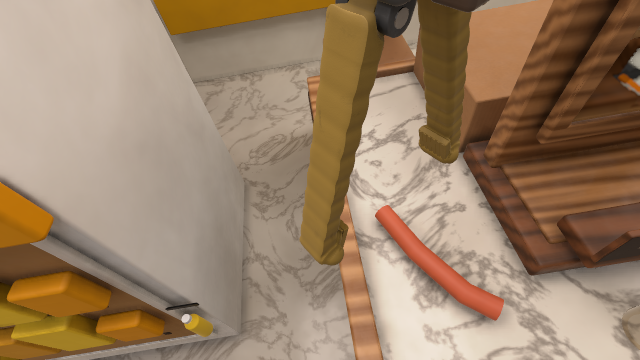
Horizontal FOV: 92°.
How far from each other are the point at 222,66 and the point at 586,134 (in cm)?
247.5

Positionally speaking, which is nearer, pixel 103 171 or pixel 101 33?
pixel 103 171

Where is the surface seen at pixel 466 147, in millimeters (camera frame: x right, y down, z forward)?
(382, -85, 806)

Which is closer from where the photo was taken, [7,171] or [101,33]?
[7,171]

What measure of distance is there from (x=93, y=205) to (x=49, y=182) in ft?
0.346

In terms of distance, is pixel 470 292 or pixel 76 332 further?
pixel 76 332

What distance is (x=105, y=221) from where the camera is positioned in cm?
66.5

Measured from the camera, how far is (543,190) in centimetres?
68.0

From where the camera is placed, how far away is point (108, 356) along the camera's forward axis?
1.376 metres

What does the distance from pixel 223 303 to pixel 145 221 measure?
0.576 m

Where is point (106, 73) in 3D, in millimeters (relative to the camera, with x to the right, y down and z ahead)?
(-522, -260, 755)

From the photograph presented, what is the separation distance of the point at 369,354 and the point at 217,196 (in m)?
1.010

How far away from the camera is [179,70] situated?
1198 mm

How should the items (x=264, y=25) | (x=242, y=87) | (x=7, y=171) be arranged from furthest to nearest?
1. (x=242, y=87)
2. (x=264, y=25)
3. (x=7, y=171)

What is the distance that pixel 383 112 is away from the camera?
0.986 metres

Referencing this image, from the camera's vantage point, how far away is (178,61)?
120.3 cm

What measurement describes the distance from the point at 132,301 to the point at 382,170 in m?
0.786

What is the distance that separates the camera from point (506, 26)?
87.9cm

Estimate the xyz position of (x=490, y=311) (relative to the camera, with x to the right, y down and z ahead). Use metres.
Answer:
(0.317, 0.244, 0.574)

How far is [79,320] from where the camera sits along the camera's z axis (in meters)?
0.873

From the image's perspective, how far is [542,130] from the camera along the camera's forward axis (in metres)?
0.622

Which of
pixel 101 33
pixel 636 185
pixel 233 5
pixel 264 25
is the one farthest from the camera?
pixel 264 25

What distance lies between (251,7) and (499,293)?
7.303 feet
